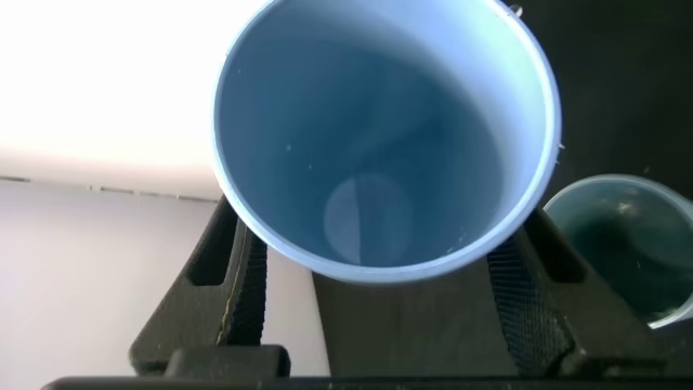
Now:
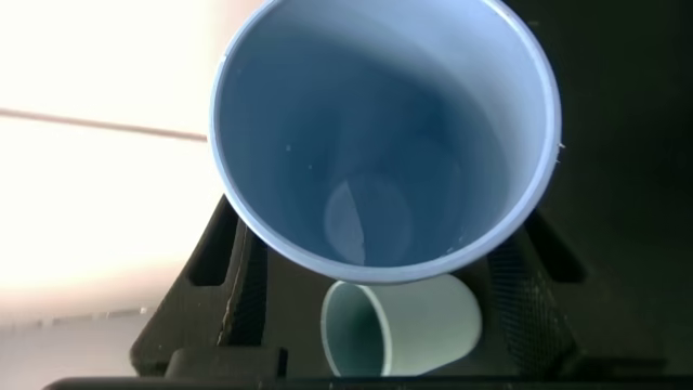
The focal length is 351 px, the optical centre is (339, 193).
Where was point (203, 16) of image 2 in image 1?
out of view
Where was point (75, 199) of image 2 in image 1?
[176, 56]
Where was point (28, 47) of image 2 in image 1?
out of view
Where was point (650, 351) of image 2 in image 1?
on the gripper
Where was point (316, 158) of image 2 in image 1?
moved
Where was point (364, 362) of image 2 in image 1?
hidden
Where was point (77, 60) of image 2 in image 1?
out of view
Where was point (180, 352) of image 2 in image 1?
on the gripper
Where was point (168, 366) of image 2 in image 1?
on the gripper
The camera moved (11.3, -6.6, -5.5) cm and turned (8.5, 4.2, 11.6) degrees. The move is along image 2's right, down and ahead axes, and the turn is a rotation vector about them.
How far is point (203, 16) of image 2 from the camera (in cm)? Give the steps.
Match in image 1: out of view, so can't triangulate
Depth ~ 36.5 cm
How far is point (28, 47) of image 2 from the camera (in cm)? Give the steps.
Match in image 1: out of view, so can't triangulate
Depth ~ 32.7 cm
